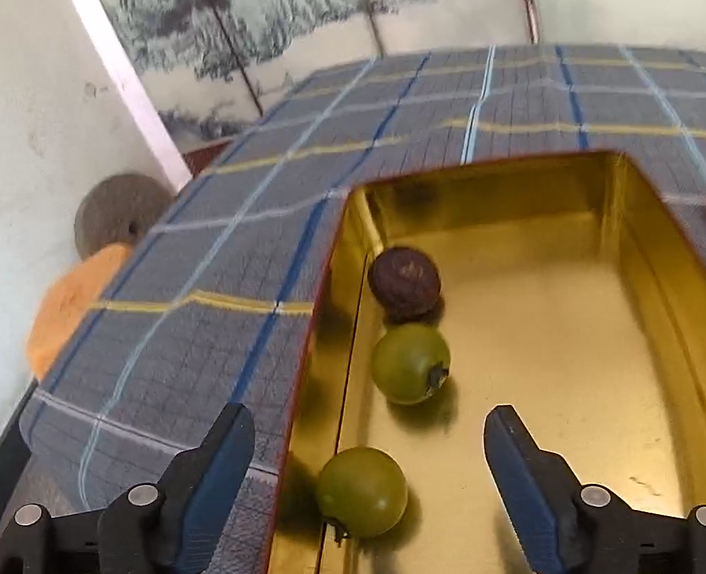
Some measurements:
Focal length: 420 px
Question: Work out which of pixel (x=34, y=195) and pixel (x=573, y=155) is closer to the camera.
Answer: pixel (x=573, y=155)

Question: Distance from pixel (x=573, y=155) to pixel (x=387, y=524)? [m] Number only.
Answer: 0.216

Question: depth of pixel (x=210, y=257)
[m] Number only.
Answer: 0.345

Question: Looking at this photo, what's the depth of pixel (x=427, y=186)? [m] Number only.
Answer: 0.248

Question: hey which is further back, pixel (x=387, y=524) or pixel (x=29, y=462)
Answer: pixel (x=29, y=462)

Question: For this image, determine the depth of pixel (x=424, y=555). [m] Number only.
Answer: 0.143

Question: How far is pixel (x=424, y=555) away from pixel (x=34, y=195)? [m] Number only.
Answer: 1.610

